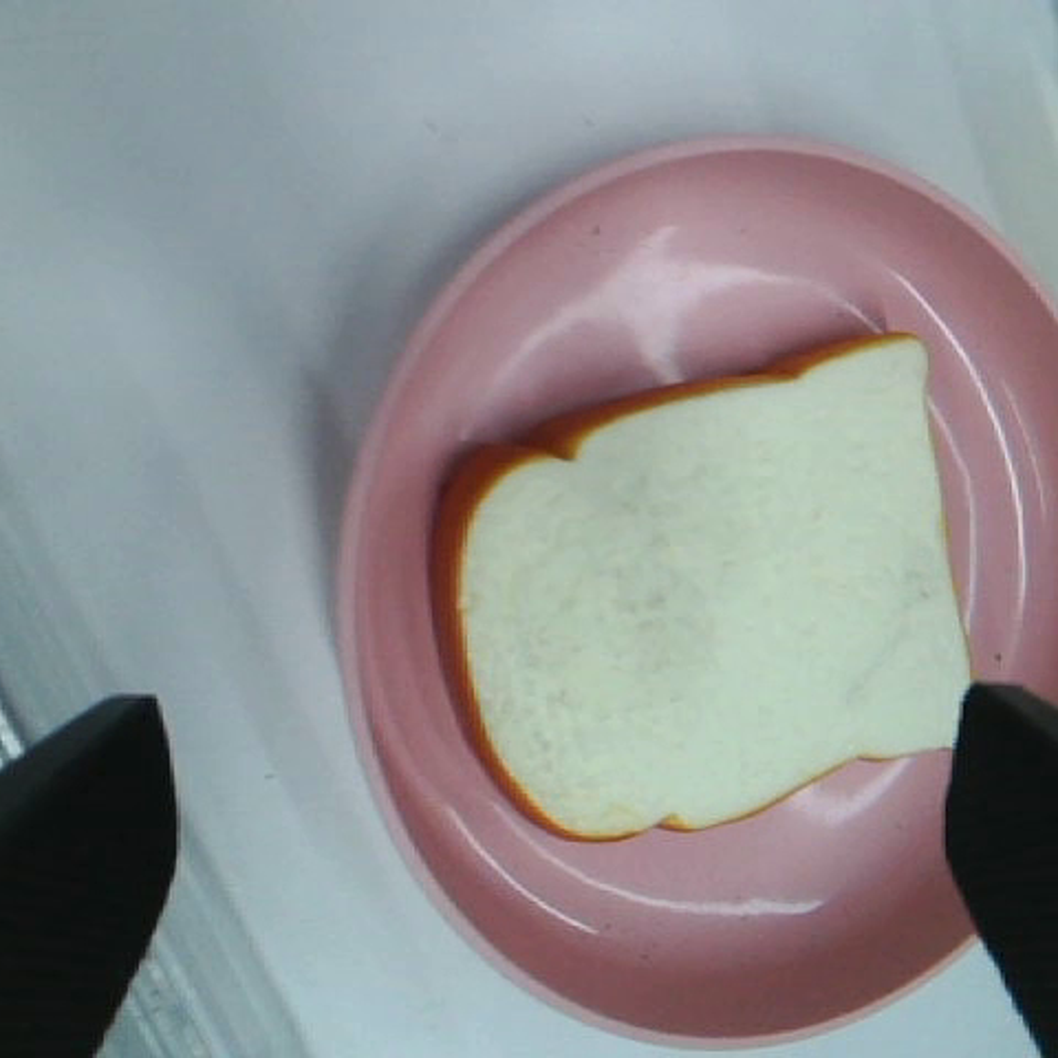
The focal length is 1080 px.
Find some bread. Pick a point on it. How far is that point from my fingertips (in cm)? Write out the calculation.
Where the fingertips would meet: pixel (559, 766), depth ≈ 12.1 cm
Bread: pixel (693, 594), depth ≈ 25.2 cm
Ahead = object depth - fingertip depth = 25.2 - 12.1 = 13.1 cm
Right of the fingertips ≈ 3.1 cm
Down from the fingertips ≈ -0.6 cm
Straight-line distance = √(ahead² + right² + down²) = √(13.1² + 3.1² + (-0.6)²) = 13.5 cm
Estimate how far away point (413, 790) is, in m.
0.239
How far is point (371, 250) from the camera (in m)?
0.247
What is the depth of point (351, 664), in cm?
22.6
